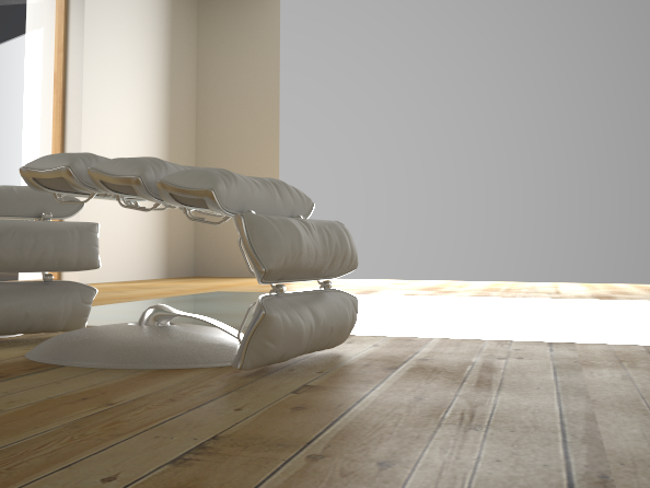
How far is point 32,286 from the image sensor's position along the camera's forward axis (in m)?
2.42

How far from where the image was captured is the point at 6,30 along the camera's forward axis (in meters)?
5.45

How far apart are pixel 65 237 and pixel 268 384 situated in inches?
37.0

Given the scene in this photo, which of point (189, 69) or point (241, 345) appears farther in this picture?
point (189, 69)

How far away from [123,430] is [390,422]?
0.36 meters

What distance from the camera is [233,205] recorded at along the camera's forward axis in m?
1.89

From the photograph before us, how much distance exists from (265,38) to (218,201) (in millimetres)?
6417

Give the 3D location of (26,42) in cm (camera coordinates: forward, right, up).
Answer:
(568, -180, 122)

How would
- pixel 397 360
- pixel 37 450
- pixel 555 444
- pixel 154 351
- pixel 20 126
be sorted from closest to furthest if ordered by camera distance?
pixel 37 450
pixel 555 444
pixel 154 351
pixel 397 360
pixel 20 126

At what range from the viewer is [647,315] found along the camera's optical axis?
373 cm

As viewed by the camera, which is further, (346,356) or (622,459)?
(346,356)

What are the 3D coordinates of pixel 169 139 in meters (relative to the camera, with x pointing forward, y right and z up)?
(7.56, -1.23, 0.82)

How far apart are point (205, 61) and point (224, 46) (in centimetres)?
22

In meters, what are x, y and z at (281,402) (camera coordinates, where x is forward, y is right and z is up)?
(1.52, -0.07, -0.24)

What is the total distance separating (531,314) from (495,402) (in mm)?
2200

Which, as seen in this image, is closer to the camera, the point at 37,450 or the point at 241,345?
the point at 37,450

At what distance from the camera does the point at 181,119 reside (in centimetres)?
781

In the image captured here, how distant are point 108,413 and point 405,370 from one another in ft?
2.38

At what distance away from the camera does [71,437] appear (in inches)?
47.4

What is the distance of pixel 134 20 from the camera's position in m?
6.86

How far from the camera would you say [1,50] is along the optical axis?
541 centimetres

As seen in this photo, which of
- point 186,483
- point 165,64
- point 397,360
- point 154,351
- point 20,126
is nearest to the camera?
point 186,483

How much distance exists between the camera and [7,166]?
18.1 feet
